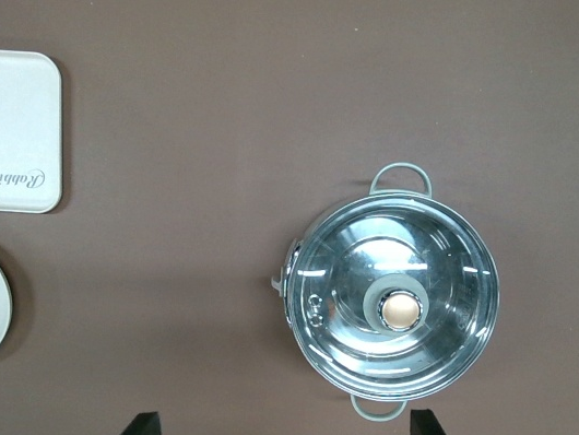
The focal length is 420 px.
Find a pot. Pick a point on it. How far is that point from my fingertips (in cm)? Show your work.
Where the fingertips would meet: at (286, 418), depth ~ 16.4 cm
Pot: at (388, 284), depth ~ 44.2 cm
Forward = object depth - fingertip depth = 44.2 - 16.4 = 27.8 cm
Right of the fingertips ~ 8.8 cm
Down from the fingertips ~ -3.8 cm
Distance = sqrt(forward**2 + right**2 + down**2) = sqrt(27.8**2 + 8.8**2 + (-3.8)**2) = 29.4 cm
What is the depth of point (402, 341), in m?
0.55
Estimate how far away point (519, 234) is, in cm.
60.3
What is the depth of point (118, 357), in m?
0.63
